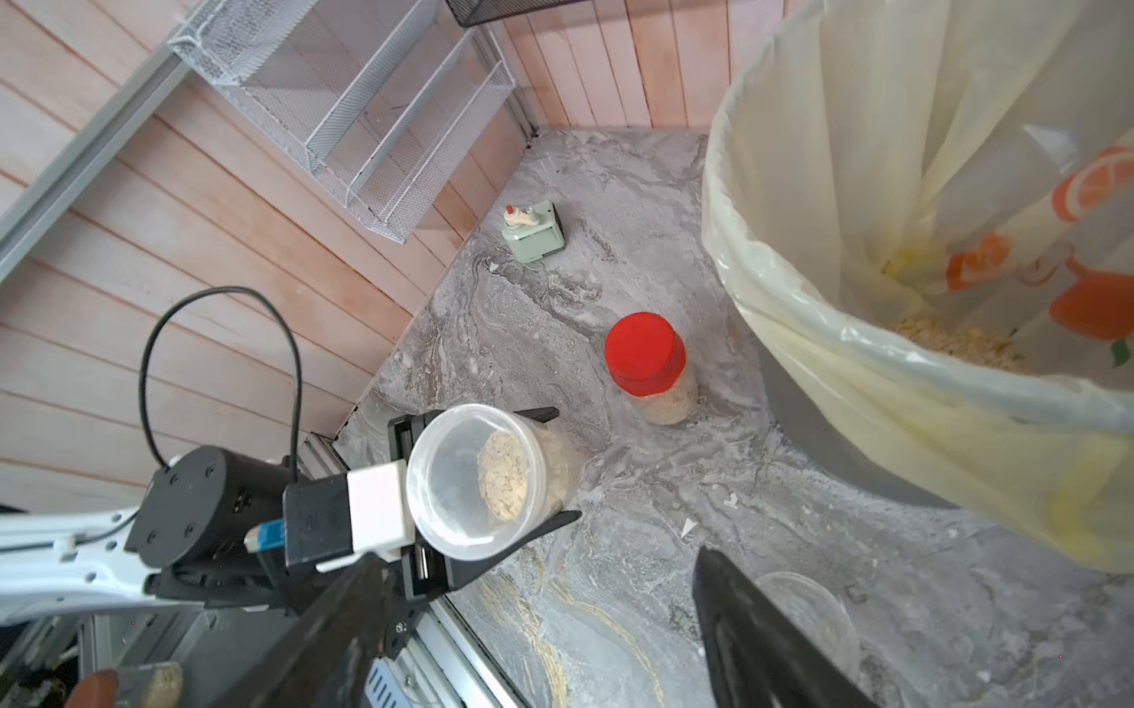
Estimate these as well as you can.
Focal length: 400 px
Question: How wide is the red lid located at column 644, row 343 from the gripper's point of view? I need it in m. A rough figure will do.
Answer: approximately 0.07 meters

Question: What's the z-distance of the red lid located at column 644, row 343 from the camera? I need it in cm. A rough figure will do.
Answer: approximately 36 centimeters

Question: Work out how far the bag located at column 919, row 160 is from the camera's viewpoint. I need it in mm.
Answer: approximately 272 millimeters

